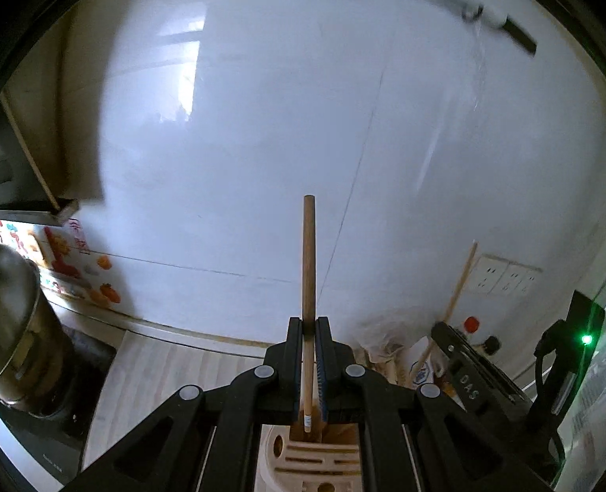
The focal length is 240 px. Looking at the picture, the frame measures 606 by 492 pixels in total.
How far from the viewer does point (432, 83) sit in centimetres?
19.6

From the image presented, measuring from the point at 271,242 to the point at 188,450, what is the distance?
29.1 cm

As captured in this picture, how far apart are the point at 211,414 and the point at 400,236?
316 millimetres

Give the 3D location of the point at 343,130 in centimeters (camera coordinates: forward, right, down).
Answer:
(23.9, 4.4, -12.6)

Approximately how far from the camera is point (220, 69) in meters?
0.194

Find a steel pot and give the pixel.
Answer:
[17,328]

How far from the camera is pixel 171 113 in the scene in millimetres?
218

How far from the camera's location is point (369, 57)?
0.187 m

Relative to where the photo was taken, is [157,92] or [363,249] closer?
[157,92]

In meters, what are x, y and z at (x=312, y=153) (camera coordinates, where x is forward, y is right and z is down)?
(0.256, 0.011, -0.104)

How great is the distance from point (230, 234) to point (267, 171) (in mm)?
105

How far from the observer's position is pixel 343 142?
9.72 inches

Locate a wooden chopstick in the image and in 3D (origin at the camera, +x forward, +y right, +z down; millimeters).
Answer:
[308,264], at (131, 3, 10)

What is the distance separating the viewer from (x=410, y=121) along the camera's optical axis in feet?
0.744

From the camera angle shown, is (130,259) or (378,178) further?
(130,259)

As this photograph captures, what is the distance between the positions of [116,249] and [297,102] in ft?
1.222

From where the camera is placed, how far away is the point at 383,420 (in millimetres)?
52

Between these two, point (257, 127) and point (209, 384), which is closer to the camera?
point (257, 127)

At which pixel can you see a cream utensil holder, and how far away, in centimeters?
(316, 466), 18.0 centimeters

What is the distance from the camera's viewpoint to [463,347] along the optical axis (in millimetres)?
158
